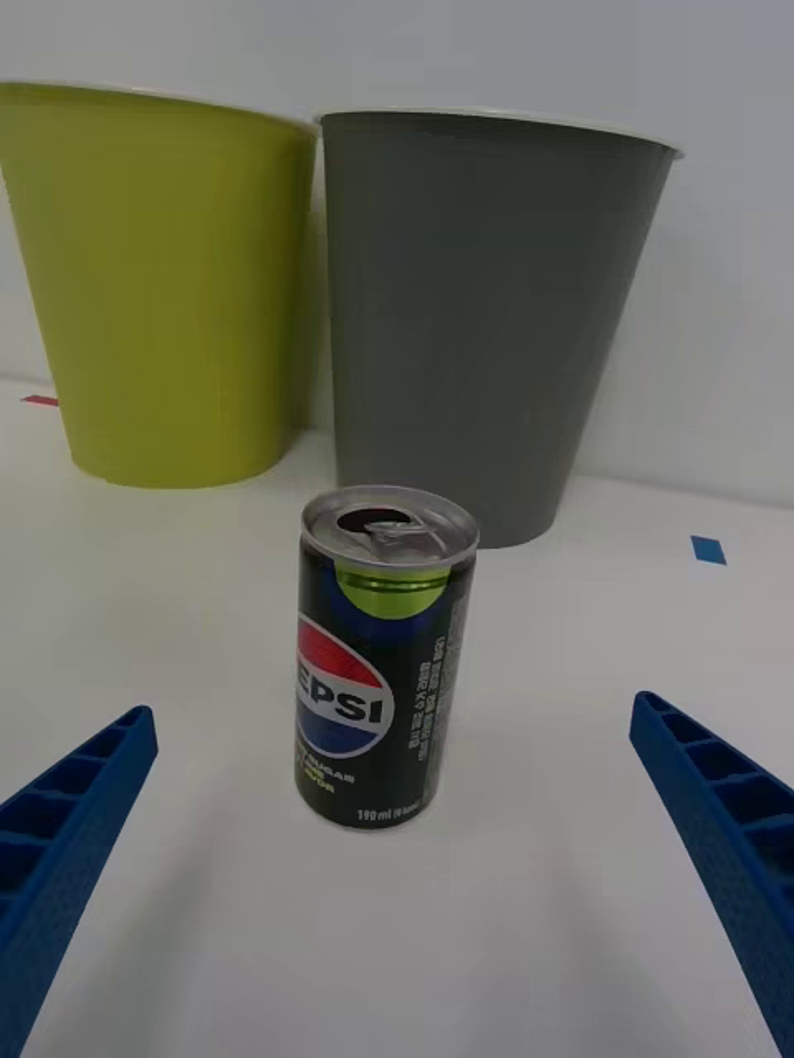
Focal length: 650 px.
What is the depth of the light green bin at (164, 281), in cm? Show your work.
Real size ≈ 22.8 cm
Edge pixels: (123, 484), (159, 98)
Apparent size = sqrt((159 - 123)^2 + (484 - 98)^2) = 388 px
Distance from the camera = focal length * real size / apparent size = 650 * 22.8 / 388 = 38.2 cm
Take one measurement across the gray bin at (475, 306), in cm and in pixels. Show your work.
Real size ≈ 16.6 cm
Edge pixels: (330, 263), (606, 355)
Apparent size = sqrt((606 - 330)^2 + (355 - 263)^2) = 291 px
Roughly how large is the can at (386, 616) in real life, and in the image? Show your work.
Real size ≈ 11.3 cm
Edge pixels: (378, 829), (391, 486)
Apparent size = sqrt((391 - 378)^2 + (829 - 486)^2) = 343 px
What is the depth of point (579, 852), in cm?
21.4
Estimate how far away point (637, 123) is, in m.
0.43
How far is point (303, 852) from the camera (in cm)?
20.5
